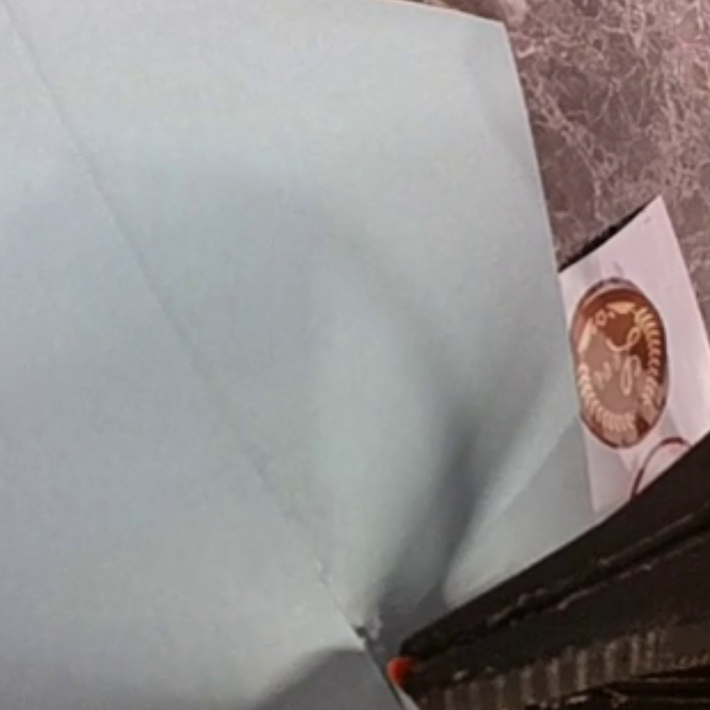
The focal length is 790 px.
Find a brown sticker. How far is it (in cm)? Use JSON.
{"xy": [619, 342], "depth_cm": 14.6}
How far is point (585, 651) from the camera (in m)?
0.086
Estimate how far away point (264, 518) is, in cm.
9.7
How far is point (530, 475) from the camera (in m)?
0.128
